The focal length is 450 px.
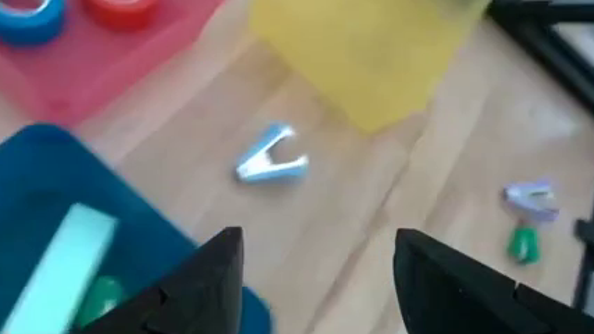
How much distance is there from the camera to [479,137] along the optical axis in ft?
1.717

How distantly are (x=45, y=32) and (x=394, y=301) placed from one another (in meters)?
0.350

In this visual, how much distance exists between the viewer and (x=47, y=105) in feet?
0.844

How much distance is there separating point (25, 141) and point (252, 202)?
17.2cm

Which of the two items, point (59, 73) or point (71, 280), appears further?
point (59, 73)

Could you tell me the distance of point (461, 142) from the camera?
0.505 metres

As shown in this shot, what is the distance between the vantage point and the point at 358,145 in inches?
17.21

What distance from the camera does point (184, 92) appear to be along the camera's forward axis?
374 mm

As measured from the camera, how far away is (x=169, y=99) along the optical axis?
366 mm

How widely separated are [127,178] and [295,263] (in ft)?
0.478

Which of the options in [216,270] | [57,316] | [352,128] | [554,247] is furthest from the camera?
[554,247]

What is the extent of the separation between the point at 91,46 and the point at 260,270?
0.223 m

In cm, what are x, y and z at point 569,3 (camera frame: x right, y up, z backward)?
(34.8, 20.9, -58.7)

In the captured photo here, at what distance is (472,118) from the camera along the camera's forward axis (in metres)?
0.530

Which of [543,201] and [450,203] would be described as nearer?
[450,203]

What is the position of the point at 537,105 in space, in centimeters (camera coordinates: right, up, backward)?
(31.4, 8.1, -60.2)

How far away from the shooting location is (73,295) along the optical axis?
23.9 centimetres

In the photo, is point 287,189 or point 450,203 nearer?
point 287,189

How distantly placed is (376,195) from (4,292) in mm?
302

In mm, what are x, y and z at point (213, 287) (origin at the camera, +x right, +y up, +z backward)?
(-14, -20, -74)

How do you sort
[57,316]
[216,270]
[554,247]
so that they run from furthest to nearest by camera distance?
1. [554,247]
2. [57,316]
3. [216,270]

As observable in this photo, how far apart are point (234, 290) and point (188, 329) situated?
0.093 ft

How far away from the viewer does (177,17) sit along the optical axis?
39.8 cm
